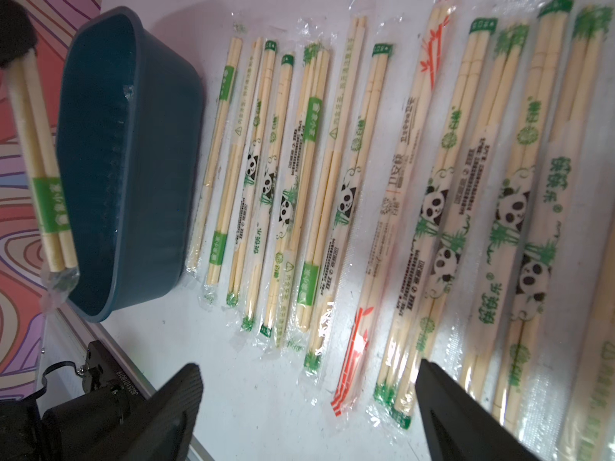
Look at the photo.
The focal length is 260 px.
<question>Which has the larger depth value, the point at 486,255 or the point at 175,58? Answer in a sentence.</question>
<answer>Between the point at 175,58 and the point at 486,255, the one that lies farther from the camera is the point at 175,58.</answer>
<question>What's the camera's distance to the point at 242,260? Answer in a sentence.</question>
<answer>The distance between the lens and the point at 242,260 is 22.0 centimeters.</answer>
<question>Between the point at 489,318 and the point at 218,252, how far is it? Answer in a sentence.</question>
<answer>Taking depth into account, the point at 218,252 and the point at 489,318 are 20.5 centimeters apart.</answer>
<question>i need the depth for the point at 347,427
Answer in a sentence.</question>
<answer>The point at 347,427 sits 16.7 centimeters from the camera.</answer>
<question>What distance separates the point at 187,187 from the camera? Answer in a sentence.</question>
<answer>As far as I can tell, the point at 187,187 is 25.3 centimeters from the camera.</answer>
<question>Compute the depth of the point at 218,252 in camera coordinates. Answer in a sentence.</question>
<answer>The point at 218,252 sits 23.7 centimeters from the camera.</answer>
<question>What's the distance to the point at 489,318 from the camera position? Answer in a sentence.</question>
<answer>The camera sees the point at 489,318 at a depth of 12.5 centimeters.</answer>
